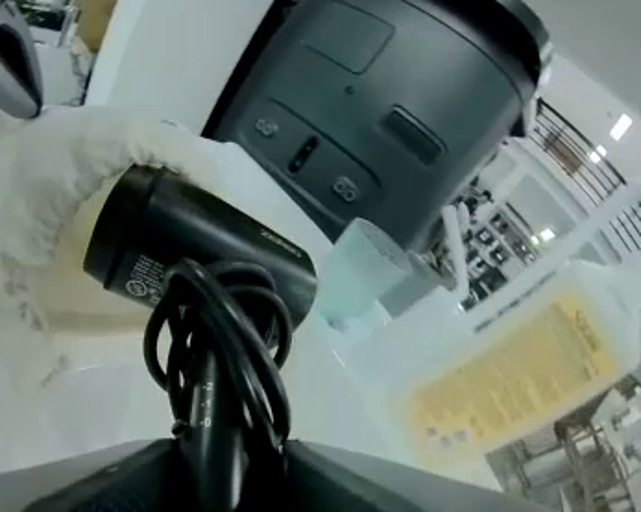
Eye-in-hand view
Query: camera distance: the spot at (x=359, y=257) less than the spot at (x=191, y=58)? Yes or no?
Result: yes
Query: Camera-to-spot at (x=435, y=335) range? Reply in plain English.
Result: Approximately 0.253 m.
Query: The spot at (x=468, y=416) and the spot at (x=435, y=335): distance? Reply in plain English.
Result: It comes to 0.077 m.
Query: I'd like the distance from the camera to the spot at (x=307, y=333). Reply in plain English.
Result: Looks like 0.303 m.
